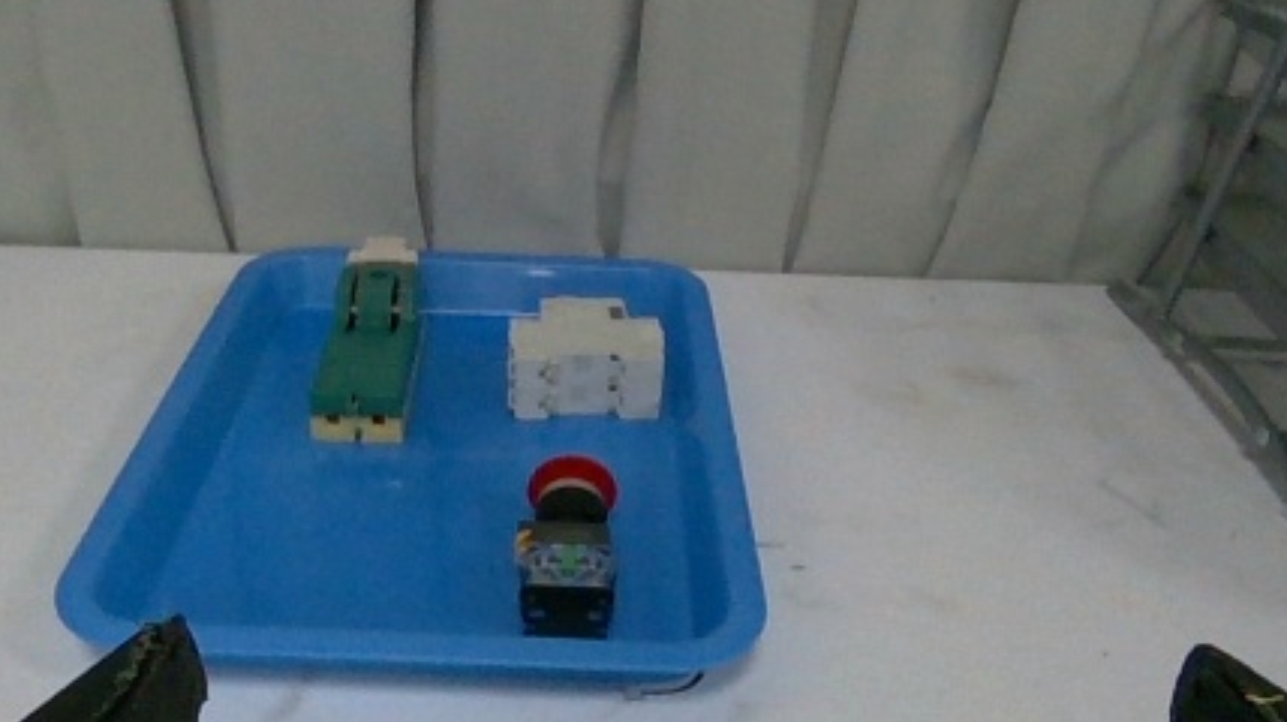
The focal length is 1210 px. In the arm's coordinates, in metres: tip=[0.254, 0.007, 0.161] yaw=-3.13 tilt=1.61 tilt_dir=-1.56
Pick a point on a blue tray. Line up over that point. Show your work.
Blue tray: at (308, 558)
Spot straight below the gripper: below the image
Error right in the image ≈ -0.105 m
Error up in the image ≈ 0.334 m
Image right, in the arm's axes = (cos(yaw), sin(yaw)) = (cos(-3.13), sin(-3.13)) = (-1.000, -0.012)
Image up, in the arm's axes = (-sin(yaw), cos(yaw)) = (0.012, -1.000)
Move = error right * image right + error up * image up = -0.105 * (-1.000, -0.012) + 0.334 * (0.012, -1.000) = (0.109, -0.333) m
New position = tip + move = (0.254, 0.007) + (0.109, -0.333) = (0.363, -0.326) m
Distance to move = sqrt(0.109^2 + (-0.333)^2) = 0.350 m
Already lined up (within 0.02 m)? 0.350 >= 0.02, so no
